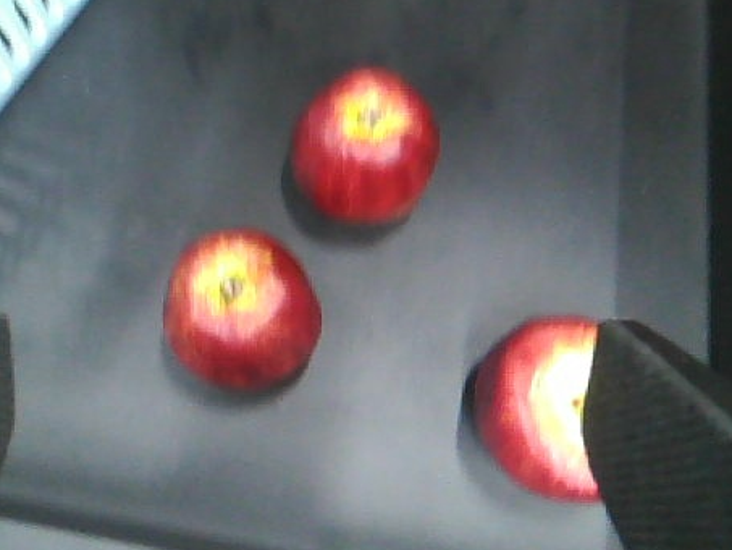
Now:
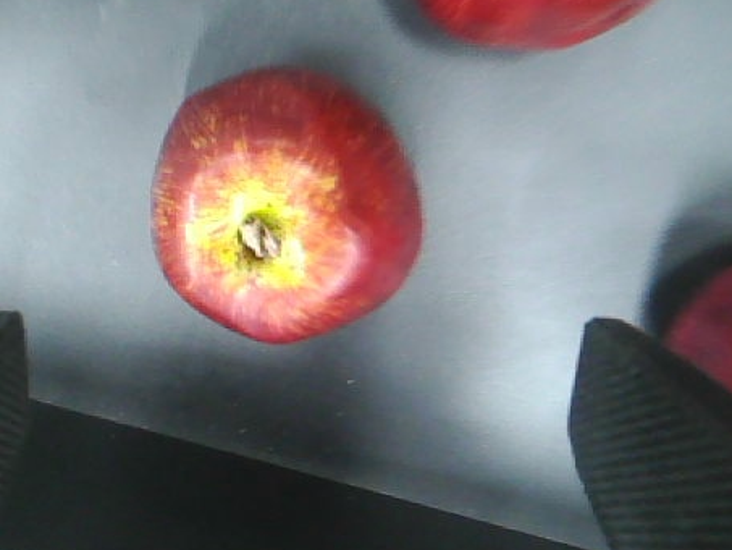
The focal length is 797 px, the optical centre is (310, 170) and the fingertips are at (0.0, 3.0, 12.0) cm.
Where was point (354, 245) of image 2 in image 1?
[282, 289]
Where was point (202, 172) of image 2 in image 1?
[203, 253]
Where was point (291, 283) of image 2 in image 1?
[249, 309]
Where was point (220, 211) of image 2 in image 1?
[212, 271]
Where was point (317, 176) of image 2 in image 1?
[261, 257]
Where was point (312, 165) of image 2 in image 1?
[259, 252]
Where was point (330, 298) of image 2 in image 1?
[270, 321]
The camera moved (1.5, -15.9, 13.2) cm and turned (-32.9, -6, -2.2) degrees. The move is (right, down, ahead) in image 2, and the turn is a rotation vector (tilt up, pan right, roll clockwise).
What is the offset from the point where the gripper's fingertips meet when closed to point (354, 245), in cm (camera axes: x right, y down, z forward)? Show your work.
Same point in image 1: (282, 289)
Lens distortion: small
Without the rotation = (282, 289) rotated by (32.9, 6, 2.2) degrees = (374, -192)
Parallax in y = -192 - 245 = -437 px
Pixels from centre = -192 - 170 = -362 px
Depth = (focal length * move down - pixels from centre * move ahead) / parallax = (797 * (-15.9) - (-362) * 13.2) / (-437) = (-12672.3 - (-4778.4)) / (-437) = -7893.9 / (-437) = 18.1 cm
Right of the camera = (x - centre x) * depth / focal length = (354 - 310) * 18.1 / 797 = 1.0 cm
Down from the camera = (y - centre y) * depth / focal length = (245 - 170) * 18.1 / 797 = 1.7 cm
From the fingertips = (right, down, depth) - fingertips = (1.0, 1.7, 18.1) - (0.0, 3.0, 12.0) = (1.0, -1.3, 6.1) cm
Between the fingers? no
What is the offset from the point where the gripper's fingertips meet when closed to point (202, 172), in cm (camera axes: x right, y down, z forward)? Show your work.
Same point in image 1: (203, 253)
Lens distortion: small
Without the rotation = (203, 253) rotated by (32.9, 6, 2.2) degrees = (288, -237)
Parallax in y = -237 - 172 = -409 px
Pixels from centre = -237 - 170 = -407 px
Depth = (focal length * move down - pixels from centre * move ahead) / parallax = (797 * (-15.9) - (-407) * 13.2) / (-409) = (-12672.3 - (-5372.4)) / (-409) = -7299.9 / (-409) = 17.8 cm
Right of the camera = (x - centre x) * depth / focal length = (202 - 310) * 17.8 / 797 = -2.4 cm
Down from the camera = (y - centre y) * depth / focal length = (172 - 170) * 17.8 / 797 = 0.0 cm
From the fingertips = (right, down, depth) - fingertips = (-2.4, 0.0, 17.8) - (0.0, 3.0, 12.0) = (-2.4, -3.0, 5.8) cm
Between the fingers? no
